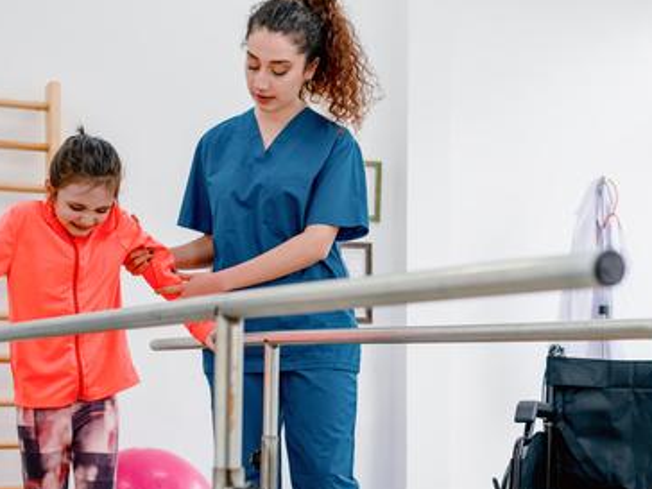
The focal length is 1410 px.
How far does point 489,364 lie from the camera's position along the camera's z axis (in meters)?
6.58

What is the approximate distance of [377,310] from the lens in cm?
583

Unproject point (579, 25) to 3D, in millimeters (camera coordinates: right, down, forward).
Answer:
(1235, -1064, 6896)

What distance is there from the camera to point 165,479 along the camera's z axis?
4.64m

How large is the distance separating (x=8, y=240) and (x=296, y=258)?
2.36 feet

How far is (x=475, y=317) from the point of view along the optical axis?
6.52 meters

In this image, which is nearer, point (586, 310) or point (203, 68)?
point (203, 68)

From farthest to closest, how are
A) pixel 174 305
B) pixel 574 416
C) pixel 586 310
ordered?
pixel 586 310
pixel 574 416
pixel 174 305

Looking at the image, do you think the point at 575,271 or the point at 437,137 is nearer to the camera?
the point at 575,271

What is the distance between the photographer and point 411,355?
18.9ft

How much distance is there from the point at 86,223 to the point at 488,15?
4101mm

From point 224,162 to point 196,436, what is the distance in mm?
2850

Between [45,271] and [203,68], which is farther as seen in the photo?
[203,68]

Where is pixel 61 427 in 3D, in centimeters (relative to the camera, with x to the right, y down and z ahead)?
(-55, 38, 291)

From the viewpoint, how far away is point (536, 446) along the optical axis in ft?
12.1

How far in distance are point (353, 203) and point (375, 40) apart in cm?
335

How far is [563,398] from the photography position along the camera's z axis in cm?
375

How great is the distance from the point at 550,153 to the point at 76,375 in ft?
14.3

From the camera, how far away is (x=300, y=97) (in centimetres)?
271

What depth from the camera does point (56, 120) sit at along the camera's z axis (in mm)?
5083

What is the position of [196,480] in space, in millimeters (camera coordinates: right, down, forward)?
(-437, 795, 4722)

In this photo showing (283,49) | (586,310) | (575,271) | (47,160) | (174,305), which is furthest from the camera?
(586,310)

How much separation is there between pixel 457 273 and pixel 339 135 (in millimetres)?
1580
